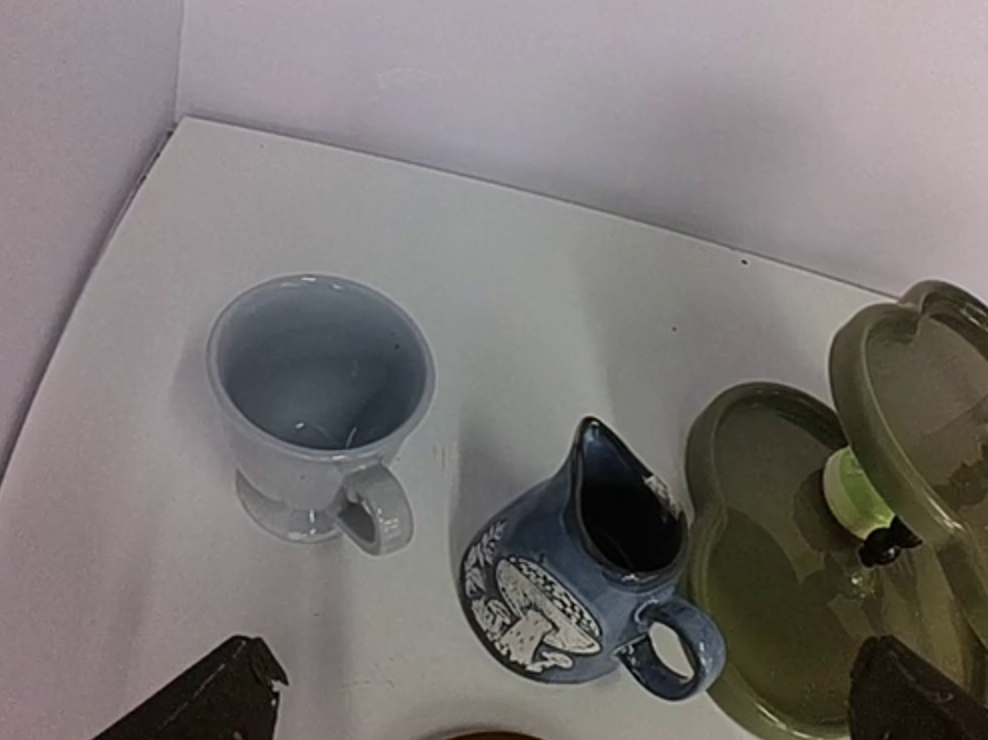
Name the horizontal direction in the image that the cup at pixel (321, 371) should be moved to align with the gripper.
Right.
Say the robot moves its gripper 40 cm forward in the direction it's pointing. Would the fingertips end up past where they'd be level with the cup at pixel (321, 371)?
Yes.
